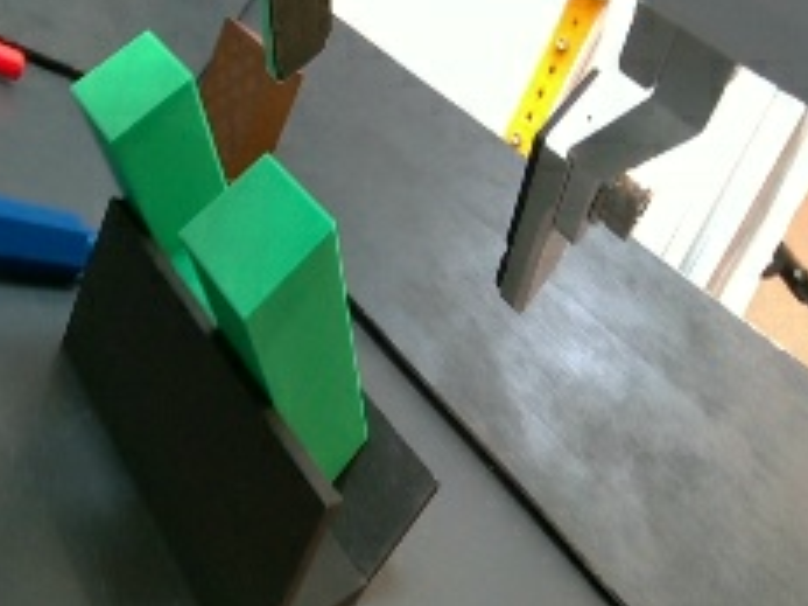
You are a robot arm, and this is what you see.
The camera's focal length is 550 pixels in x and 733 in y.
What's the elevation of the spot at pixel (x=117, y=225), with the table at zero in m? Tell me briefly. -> Its height is 0.045 m.
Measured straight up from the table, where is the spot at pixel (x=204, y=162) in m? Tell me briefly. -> Its height is 0.074 m.
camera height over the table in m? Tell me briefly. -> The camera is at 0.122 m.
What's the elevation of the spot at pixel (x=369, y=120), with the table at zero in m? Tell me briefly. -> It's 0.094 m up.
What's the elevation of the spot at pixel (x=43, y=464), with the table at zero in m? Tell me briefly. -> Its height is 0.000 m.
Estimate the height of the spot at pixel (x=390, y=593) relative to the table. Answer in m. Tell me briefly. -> It's 0.000 m up.
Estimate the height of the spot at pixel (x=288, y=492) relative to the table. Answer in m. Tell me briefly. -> It's 0.042 m up.
